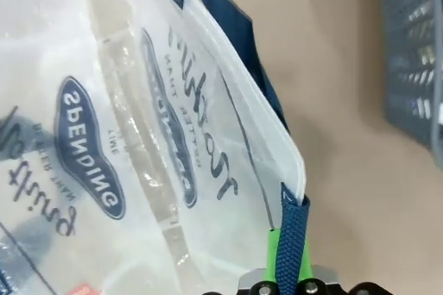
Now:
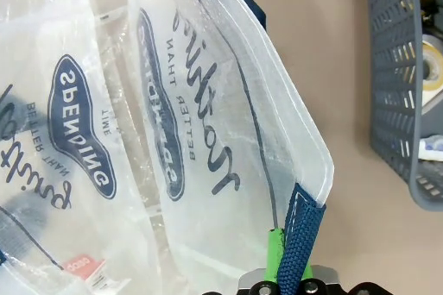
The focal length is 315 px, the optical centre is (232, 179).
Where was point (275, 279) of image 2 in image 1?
on the gripper
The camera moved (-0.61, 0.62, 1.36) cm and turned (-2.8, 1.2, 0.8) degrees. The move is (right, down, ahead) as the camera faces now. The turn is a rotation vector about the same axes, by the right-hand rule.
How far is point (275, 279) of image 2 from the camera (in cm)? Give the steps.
In image 1: it moves with the camera, so can't triangulate
Depth ≈ 11.3 cm
